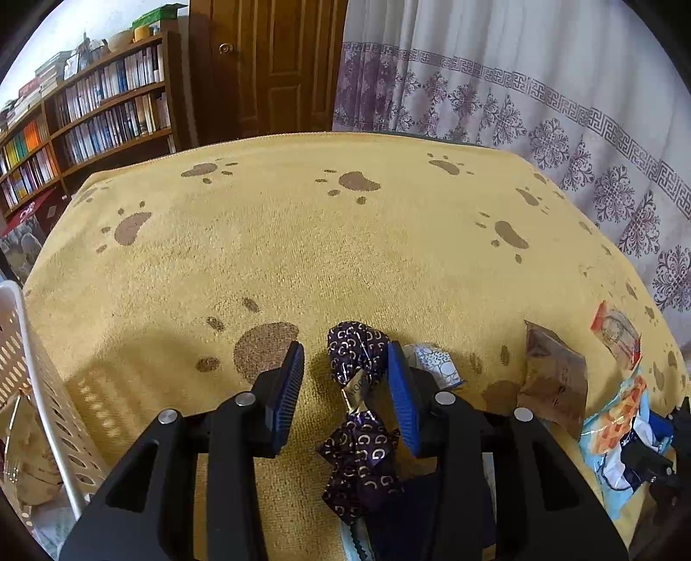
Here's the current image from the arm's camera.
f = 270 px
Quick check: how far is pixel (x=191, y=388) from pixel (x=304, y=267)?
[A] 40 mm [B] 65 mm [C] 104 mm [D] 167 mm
C
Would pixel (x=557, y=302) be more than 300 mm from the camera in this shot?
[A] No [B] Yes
A
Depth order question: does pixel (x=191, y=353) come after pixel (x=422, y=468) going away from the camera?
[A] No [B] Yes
B
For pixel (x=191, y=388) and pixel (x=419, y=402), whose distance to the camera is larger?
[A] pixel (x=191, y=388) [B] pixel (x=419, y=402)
A
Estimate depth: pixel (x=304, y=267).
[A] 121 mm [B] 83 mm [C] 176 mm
C
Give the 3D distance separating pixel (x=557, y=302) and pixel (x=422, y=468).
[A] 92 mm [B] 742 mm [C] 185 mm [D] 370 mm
C
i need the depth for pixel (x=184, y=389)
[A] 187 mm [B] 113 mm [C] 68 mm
B
